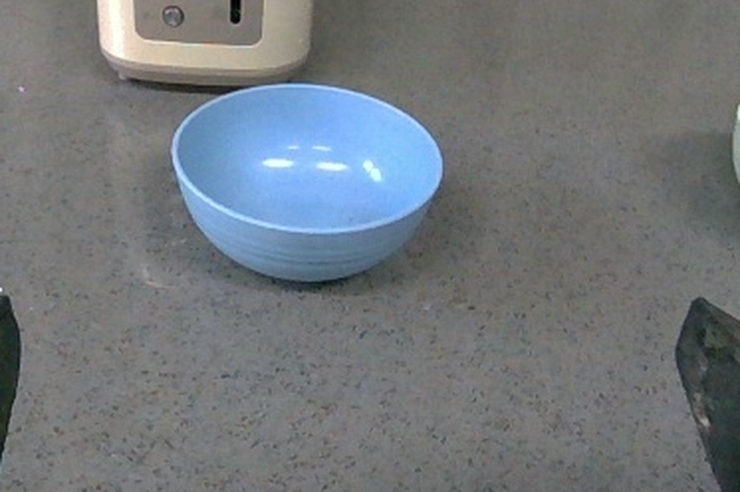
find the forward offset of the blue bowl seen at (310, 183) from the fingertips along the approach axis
To be level with the blue bowl seen at (310, 183), the gripper must still advance 31.4 centimeters.
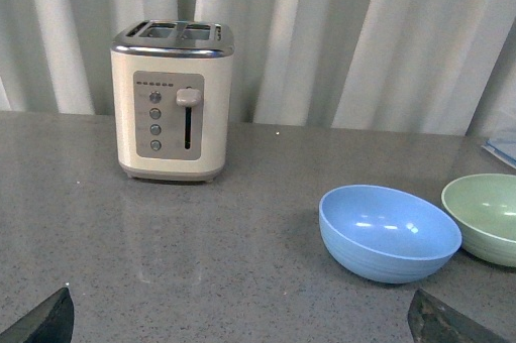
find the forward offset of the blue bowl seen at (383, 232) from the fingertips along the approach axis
To be level with the blue bowl seen at (383, 232), the gripper must still advance 30.9 centimeters.
